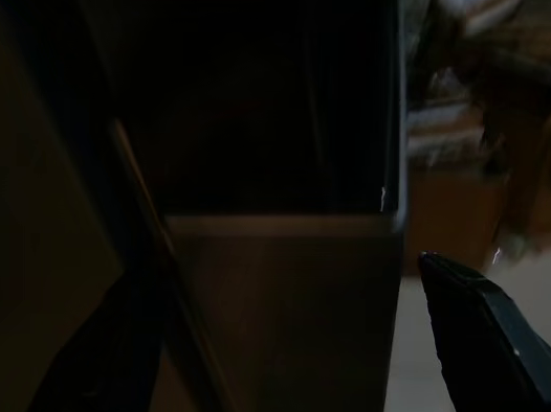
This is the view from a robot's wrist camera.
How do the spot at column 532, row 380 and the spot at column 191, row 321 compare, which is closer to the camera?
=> the spot at column 532, row 380
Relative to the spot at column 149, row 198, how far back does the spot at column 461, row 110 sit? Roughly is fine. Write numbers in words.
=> eighty-five centimetres
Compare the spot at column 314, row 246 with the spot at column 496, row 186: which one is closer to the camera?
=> the spot at column 314, row 246
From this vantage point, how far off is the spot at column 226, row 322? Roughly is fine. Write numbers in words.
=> eleven centimetres
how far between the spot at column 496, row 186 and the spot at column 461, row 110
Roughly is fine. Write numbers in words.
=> nineteen centimetres
